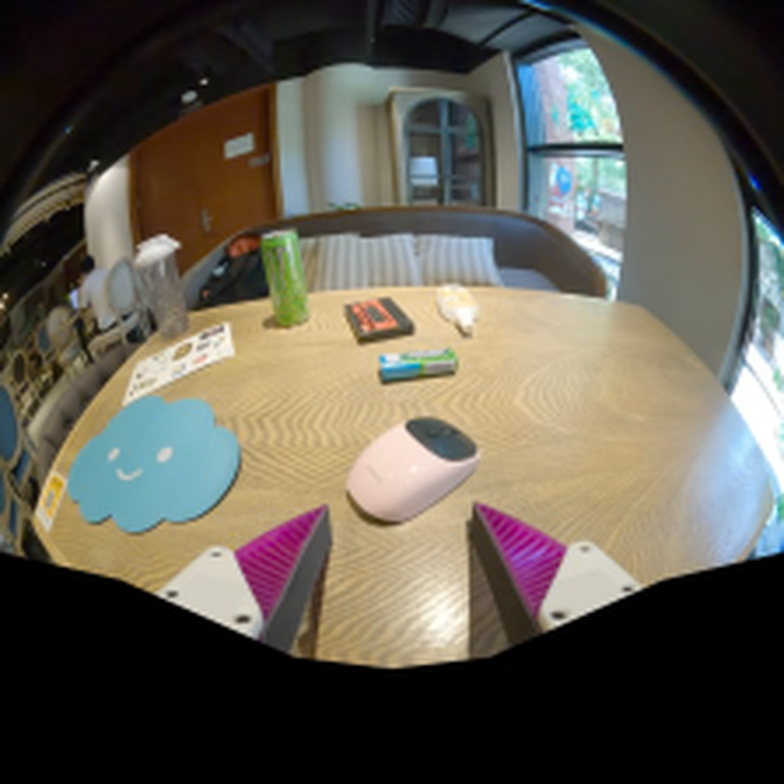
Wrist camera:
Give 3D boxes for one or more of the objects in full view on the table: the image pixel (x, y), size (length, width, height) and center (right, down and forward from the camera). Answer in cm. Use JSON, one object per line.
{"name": "pink computer mouse", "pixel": [421, 460], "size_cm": [9.5, 5.9, 3.0], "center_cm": [1.5, 5.8, 22.0]}

